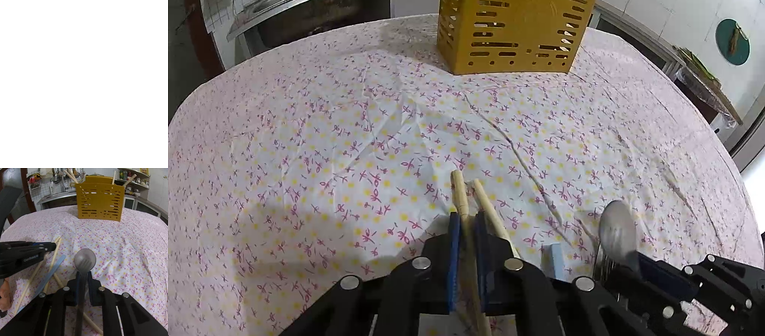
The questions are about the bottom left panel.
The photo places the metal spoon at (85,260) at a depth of 12.6 cm.
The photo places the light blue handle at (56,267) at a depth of 13.9 cm.
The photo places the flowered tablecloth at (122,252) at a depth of 15.8 cm.
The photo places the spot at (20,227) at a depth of 28.3 cm.
